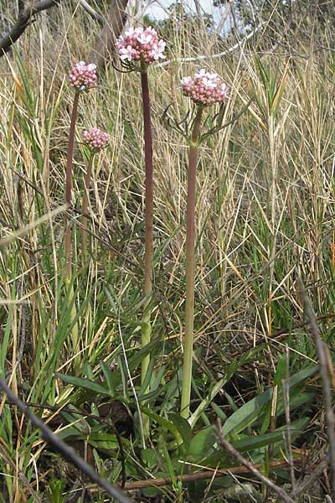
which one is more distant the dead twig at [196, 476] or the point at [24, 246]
point at [24, 246]
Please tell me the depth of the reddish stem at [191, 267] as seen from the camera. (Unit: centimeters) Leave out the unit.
60.4
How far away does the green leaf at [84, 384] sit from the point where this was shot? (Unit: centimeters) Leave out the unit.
62.7
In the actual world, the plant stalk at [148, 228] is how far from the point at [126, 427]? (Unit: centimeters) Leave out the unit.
15.8
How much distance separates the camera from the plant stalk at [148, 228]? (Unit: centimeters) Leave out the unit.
63.0
